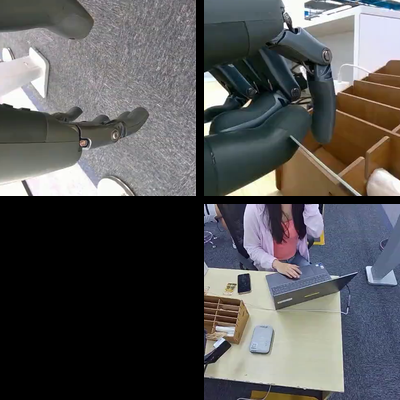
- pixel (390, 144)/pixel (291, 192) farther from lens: pixel (291, 192)
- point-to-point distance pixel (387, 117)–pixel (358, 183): 0.06 metres
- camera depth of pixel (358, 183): 0.13 metres
